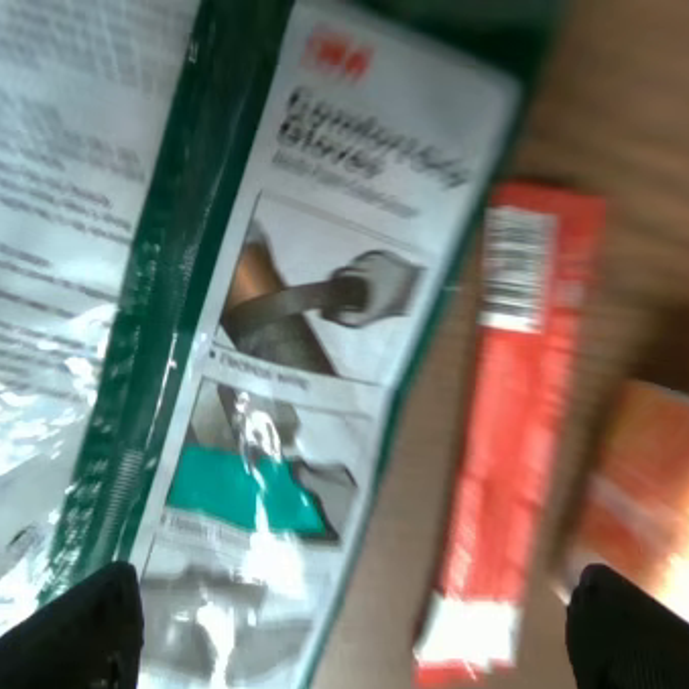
(1) Across and up/down, how far is the green packet near <208, 165> from where the TCP is pointing (inches)? Tell me briefly.
Solution: To aim the arm at the green packet near <208, 165>, jog it 1.3in left and 1.8in up.
(2) you're the gripper. is the barcode near <519, 230> less than 4in from your fingertips? (Y/N)
Solution: N
(3) What's the camera's distance to the green packet near <208, 165> (inches)? Tell me briefly.
Solution: Seen from the camera, the green packet near <208, 165> lies at a depth of 6.1in.
